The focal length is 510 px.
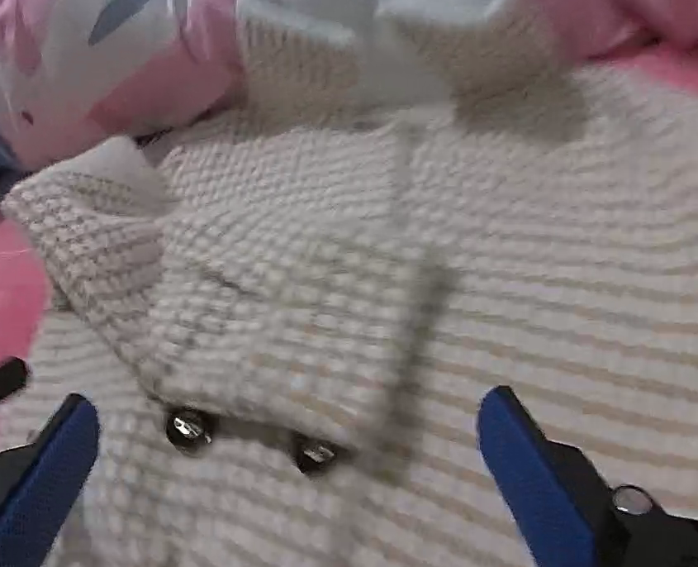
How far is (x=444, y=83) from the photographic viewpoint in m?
0.320

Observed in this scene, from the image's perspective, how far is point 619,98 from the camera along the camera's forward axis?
0.882ft

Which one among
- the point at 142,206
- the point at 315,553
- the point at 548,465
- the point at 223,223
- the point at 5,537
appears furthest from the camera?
the point at 142,206

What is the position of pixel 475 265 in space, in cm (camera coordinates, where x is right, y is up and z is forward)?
(6.3, 0.8, 25.0)

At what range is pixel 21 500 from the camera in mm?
68

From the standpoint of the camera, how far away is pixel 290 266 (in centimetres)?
25.5

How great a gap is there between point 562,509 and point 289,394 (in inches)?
5.91

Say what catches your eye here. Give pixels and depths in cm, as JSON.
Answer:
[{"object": "white-lined collar", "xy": [374, 5], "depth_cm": 29.9}]

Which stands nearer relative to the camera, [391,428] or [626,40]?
[391,428]

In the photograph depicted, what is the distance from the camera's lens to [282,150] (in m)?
0.385

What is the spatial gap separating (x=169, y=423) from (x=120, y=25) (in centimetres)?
34.0

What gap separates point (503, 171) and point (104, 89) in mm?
373

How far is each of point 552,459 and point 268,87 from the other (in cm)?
37.0

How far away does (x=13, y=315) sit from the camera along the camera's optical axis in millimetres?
402

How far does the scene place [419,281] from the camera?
0.241 meters

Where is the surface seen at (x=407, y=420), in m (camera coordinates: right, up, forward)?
(0.025, -0.057, 0.208)

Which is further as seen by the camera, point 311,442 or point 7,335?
point 7,335

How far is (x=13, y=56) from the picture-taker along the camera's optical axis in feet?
1.345
